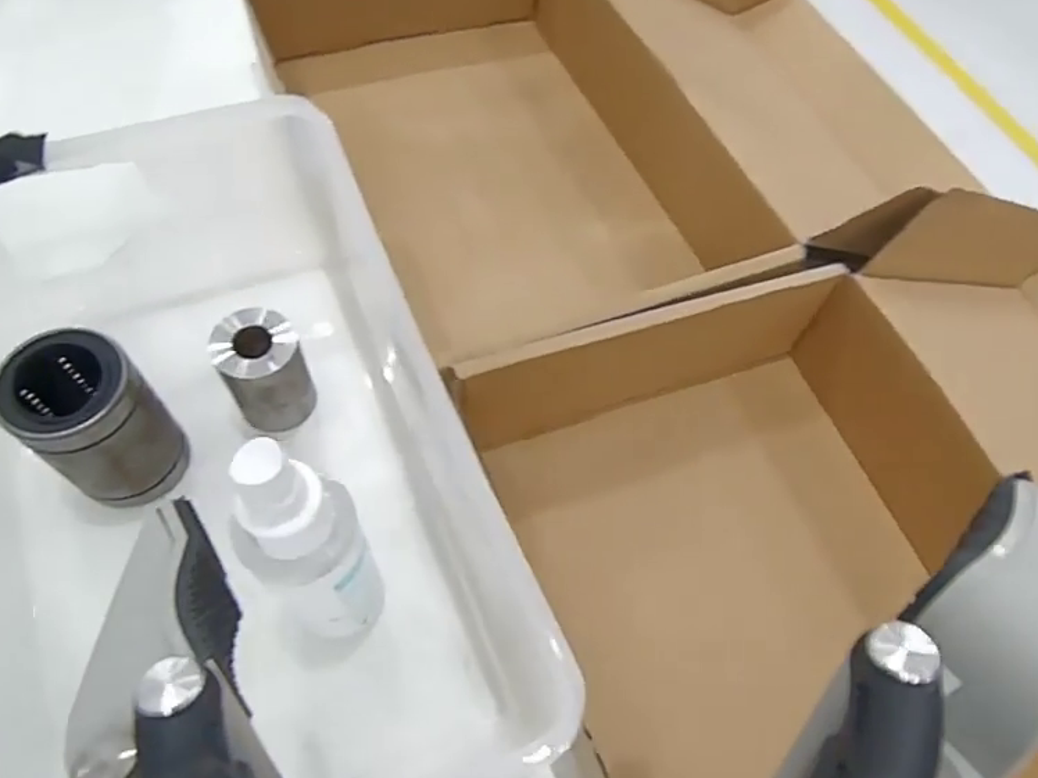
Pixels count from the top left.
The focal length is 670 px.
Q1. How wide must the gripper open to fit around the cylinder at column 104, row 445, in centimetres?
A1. Around 5.0 cm, I'd say.

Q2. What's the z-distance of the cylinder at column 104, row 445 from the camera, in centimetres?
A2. I'd estimate 26.2 cm.

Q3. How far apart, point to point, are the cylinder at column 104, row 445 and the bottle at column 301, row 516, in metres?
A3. 0.127 m or so.

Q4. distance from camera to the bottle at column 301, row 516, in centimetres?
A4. Roughly 19.6 cm.

